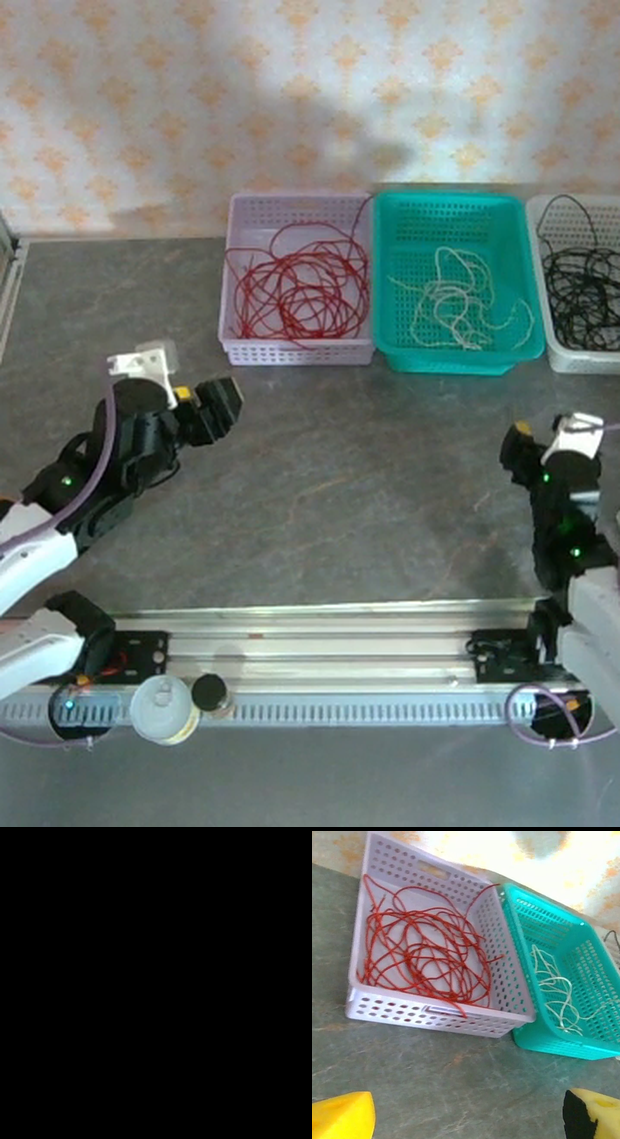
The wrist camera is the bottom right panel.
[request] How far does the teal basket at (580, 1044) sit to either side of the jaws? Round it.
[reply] Right 15 cm
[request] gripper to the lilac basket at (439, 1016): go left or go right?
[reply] Left
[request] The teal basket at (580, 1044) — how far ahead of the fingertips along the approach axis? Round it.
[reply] 25 cm
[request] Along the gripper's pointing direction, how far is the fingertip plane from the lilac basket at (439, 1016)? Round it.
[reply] 24 cm
